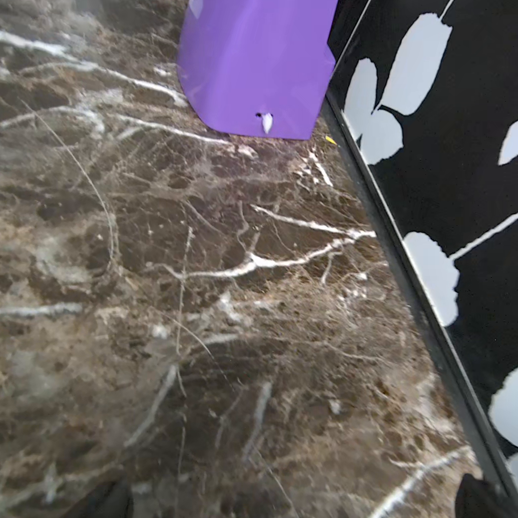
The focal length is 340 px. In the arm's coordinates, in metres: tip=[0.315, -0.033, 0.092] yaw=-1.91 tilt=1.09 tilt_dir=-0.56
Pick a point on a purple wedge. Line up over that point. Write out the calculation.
Purple wedge: pixel (256, 60)
Going straight down, the gripper lands at: (223, 511)
Error right in the picture ~ -0.024 m, after correcting for the viewing angle (in raw pixels, the point is right of the landing spot)
Error up in the picture ~ 0.246 m
Picture right, in the arm's axes = (cos(yaw), sin(yaw)) = (cos(-1.91), sin(-1.91)) = (-0.333, -0.943)
Picture up, in the arm's axes = (-sin(yaw), cos(yaw)) = (0.943, -0.333)
Move = error right * picture right + error up * picture up = -0.024 * (-0.333, -0.943) + 0.246 * (0.943, -0.333) = (0.240, -0.059) m
Target = tip + move = (0.315, -0.033) + (0.240, -0.059) = (0.555, -0.092) m
Distance to move = sqrt(0.240**2 + (-0.059)**2) = 0.247 m
Lined up to begin with (within 0.02 m)? 0.247 >= 0.02, so no
